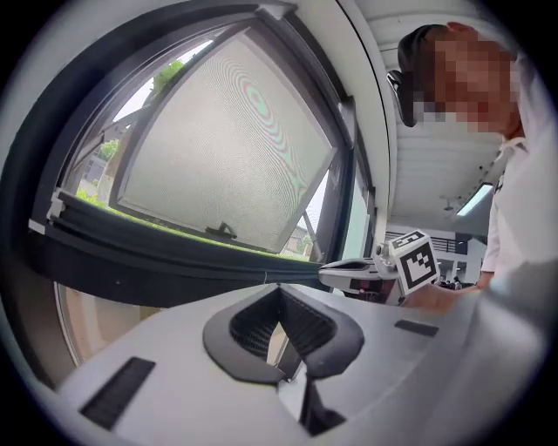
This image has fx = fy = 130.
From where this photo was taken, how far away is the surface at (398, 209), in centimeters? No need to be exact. 284 centimeters
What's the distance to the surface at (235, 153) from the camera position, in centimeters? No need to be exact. 46 centimeters
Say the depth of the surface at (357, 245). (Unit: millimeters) 1673 millimeters
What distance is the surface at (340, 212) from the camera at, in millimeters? 644 millimeters
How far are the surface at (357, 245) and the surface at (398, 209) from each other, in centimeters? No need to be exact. 251 centimeters
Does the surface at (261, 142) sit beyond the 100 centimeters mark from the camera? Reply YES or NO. NO
